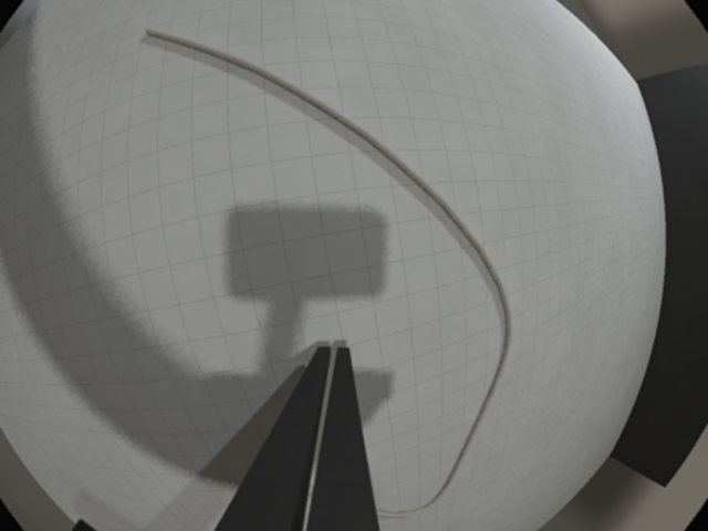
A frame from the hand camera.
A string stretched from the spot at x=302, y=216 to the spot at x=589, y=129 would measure 11.3 in.
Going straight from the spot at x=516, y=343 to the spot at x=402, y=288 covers 3.9 in.
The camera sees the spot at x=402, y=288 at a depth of 4.7 in.
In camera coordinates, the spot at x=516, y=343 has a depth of 5.8 in.
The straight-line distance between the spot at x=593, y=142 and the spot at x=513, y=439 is 11.6 in.
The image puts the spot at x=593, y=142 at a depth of 6.5 in.
